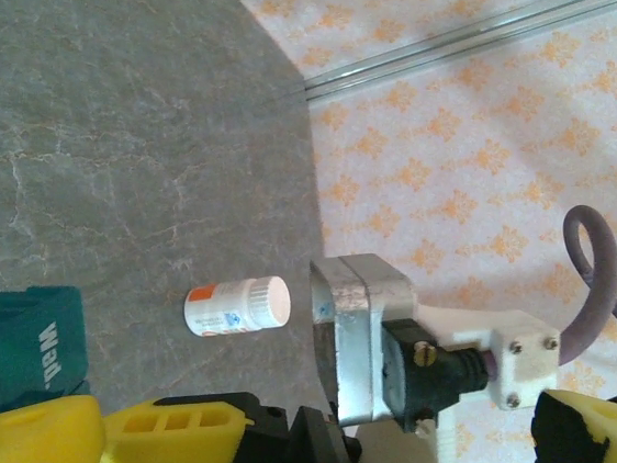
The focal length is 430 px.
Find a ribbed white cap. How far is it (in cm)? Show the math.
Position in the image: (268, 300)
Endpoints: (269, 277), (269, 327)
Size in the image = 327 − 277 = 50 px
Actual size ≈ 4.0 cm
Distance = focal length × actual size ÷ size in the image = 430 × 4.0 ÷ 50 = 34.4 cm
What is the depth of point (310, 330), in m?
0.609
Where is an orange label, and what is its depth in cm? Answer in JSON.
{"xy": [200, 294], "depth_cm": 36.5}
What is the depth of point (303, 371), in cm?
56.4
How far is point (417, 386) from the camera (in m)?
0.100
